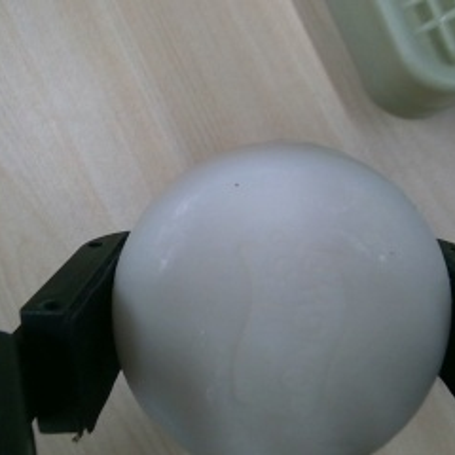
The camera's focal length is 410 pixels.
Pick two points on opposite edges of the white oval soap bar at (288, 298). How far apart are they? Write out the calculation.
Real size: about 6.0 cm
Edges: (114, 298), (450, 298)
Size in pixels = 450 - 114 = 336 px
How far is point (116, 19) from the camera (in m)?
0.159
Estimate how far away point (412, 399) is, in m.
0.070
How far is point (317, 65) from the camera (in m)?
0.158
